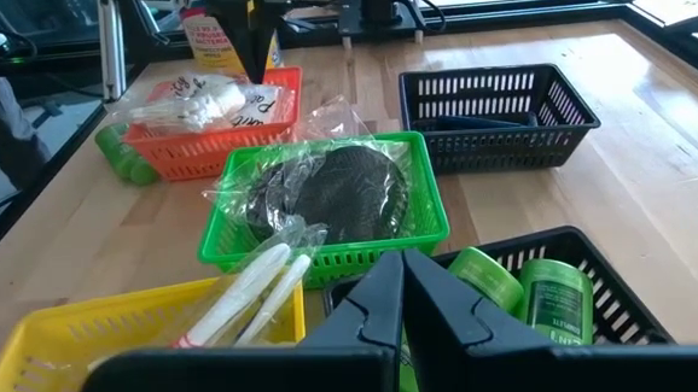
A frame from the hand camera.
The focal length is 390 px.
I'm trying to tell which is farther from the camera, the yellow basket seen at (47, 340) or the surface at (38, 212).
the surface at (38, 212)
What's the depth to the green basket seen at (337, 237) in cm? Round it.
26 centimeters
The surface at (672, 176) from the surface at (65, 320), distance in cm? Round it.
45 centimeters
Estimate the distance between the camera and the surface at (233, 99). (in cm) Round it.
35 centimeters
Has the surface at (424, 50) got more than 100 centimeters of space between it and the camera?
no
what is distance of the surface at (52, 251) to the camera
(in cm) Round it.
34 centimeters
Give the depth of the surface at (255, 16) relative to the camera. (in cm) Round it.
36 centimeters
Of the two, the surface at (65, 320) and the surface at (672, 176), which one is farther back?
the surface at (672, 176)
